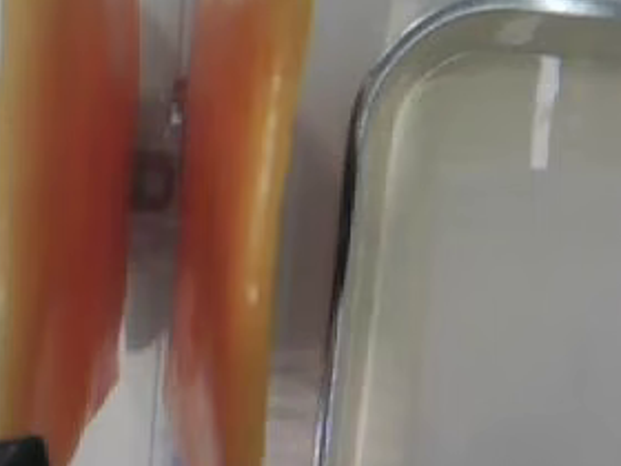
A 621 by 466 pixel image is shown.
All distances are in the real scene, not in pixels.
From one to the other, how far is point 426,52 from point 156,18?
0.057 m

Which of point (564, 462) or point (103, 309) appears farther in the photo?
point (564, 462)

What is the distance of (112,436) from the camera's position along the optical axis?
0.244 meters

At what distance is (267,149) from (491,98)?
10.6 cm

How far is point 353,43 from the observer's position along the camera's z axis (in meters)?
0.230

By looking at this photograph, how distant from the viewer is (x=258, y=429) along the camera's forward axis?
149 mm

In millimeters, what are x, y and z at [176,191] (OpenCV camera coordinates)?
(-28, -9, 228)

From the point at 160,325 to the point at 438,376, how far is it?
63 mm

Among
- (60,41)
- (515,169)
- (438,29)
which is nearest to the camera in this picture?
(60,41)

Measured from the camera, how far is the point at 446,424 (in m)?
0.246

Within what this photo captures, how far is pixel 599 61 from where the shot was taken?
232mm

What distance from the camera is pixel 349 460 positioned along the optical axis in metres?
0.244

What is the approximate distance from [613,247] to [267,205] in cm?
12.2

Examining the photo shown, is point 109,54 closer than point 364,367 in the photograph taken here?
Yes

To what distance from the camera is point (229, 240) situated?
147mm

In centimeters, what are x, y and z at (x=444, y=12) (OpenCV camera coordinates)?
(2.6, -4.3, 21.0)

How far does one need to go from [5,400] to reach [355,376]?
0.366 ft

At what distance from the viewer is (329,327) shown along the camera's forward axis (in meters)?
0.238

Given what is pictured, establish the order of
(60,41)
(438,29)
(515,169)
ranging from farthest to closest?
(515,169)
(438,29)
(60,41)

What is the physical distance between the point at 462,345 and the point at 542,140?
4.9cm

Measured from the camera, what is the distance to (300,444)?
245 millimetres

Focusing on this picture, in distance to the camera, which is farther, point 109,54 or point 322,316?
point 322,316

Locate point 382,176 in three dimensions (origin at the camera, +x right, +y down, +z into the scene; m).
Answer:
(0.016, -0.012, 0.234)
